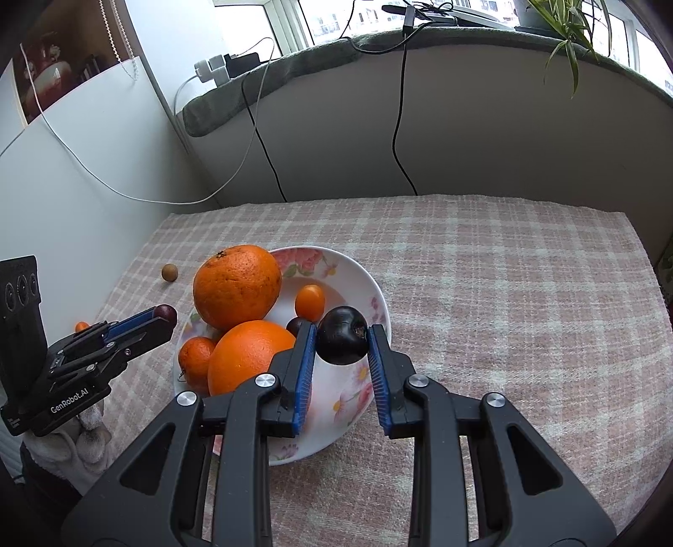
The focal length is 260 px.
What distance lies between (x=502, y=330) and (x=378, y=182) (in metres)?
0.314

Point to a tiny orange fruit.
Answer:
(82, 326)

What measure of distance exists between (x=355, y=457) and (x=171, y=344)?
0.736ft

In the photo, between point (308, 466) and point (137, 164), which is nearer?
point (308, 466)

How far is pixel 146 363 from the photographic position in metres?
0.221

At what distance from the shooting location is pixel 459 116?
0.284 meters

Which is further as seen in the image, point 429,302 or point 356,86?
point 356,86

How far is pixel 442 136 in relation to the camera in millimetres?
314

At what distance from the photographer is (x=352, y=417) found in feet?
0.392

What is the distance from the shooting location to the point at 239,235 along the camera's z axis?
33.1cm

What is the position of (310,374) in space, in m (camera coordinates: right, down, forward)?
(-0.011, 0.042, 0.093)

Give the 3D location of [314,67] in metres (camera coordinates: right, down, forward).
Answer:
(-0.035, -0.290, 0.297)

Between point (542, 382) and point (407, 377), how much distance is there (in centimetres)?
12.6

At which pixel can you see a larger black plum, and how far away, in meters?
(341,335), 0.107 meters

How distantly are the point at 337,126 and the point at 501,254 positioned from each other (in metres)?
0.295

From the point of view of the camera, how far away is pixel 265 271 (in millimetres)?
172

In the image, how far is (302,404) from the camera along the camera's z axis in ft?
0.243

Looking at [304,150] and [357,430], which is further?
[304,150]

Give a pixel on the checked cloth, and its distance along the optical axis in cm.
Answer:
[504,273], 18.5 cm

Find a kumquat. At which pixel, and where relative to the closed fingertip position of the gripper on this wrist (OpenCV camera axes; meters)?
(309, 302), offset (-0.023, -0.009, 0.063)

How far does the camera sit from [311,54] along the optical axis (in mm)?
284

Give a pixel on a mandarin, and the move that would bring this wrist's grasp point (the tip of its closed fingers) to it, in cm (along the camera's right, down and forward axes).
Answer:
(195,361), offset (-9.9, 2.9, 1.9)
